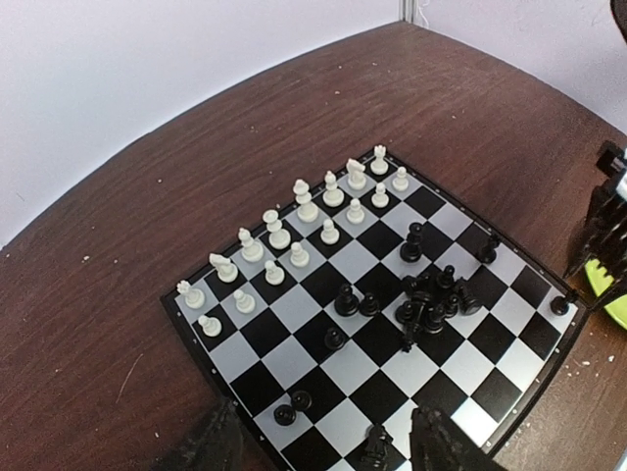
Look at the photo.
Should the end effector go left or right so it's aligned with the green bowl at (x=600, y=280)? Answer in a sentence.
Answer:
The lateral correction needed for the green bowl at (x=600, y=280) is to the right.
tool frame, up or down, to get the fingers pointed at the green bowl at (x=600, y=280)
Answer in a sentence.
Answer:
In the gripper frame, pointing straight at the green bowl at (x=600, y=280) requires the gripper to move down.
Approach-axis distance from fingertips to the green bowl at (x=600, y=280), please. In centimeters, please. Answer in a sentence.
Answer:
The approach depth from the fingertips to the green bowl at (x=600, y=280) is about 14.8 cm.
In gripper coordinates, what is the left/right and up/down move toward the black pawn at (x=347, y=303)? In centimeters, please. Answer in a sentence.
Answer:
To center the black pawn at (x=347, y=303) on the tool axis, the gripper moves 1.6 cm to the right and 5.6 cm down.
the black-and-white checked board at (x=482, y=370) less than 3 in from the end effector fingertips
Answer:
No.
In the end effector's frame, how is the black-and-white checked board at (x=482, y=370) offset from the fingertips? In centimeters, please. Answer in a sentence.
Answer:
The TCP reaches the black-and-white checked board at (x=482, y=370) after a tool-frame translation of 11.7 cm to the right, 8.6 cm down and 9.6 cm forward.
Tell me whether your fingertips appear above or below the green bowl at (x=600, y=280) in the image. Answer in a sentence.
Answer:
In the image, the fingertips are below the green bowl at (x=600, y=280).
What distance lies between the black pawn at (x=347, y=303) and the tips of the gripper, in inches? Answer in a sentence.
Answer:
The black pawn at (x=347, y=303) sits 6.2 in from the gripper's fingertips.
